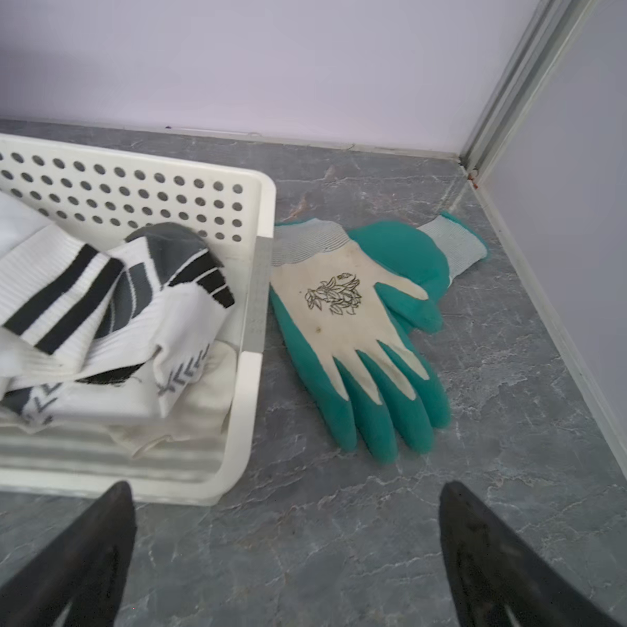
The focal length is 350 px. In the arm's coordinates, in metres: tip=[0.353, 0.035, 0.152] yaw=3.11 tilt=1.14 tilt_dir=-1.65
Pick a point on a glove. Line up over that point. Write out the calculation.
Glove: at (373, 386)
Spot straight below the gripper: (261, 556)
Error right in the picture ~ 0.070 m
Error up in the picture ~ 0.089 m
Picture right, in the arm's axes = (cos(yaw), sin(yaw)) = (cos(3.11), sin(3.11)) = (-1.000, 0.032)
Picture up, in the arm's axes = (-sin(yaw), cos(yaw)) = (-0.032, -1.000)
Move = error right * picture right + error up * picture up = 0.070 * (-1.000, 0.032) + 0.089 * (-0.032, -1.000) = (-0.073, -0.087) m
New position = tip + move = (0.353, 0.035) + (-0.073, -0.087) = (0.280, -0.052) m
Length of the move = sqrt((-0.073)**2 + (-0.087)**2) = 0.114 m
Lined up already (within 0.02 m)? 0.114 >= 0.02, so no
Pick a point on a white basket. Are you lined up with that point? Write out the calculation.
White basket: at (99, 190)
Spot straight below the gripper: (261, 556)
Error right in the picture ~ -0.142 m
Error up in the picture ~ 0.217 m
Picture right, in the arm's axes = (cos(yaw), sin(yaw)) = (cos(3.11), sin(3.11)) = (-1.000, 0.032)
Picture up, in the arm's axes = (-sin(yaw), cos(yaw)) = (-0.032, -1.000)
Move = error right * picture right + error up * picture up = -0.142 * (-1.000, 0.032) + 0.217 * (-0.032, -1.000) = (0.135, -0.222) m
New position = tip + move = (0.353, 0.035) + (0.135, -0.222) = (0.488, -0.187) m
Length of the move = sqrt(0.135**2 + (-0.222)**2) = 0.260 m
Lined up (within 0.02 m)? 0.260 >= 0.02, so no
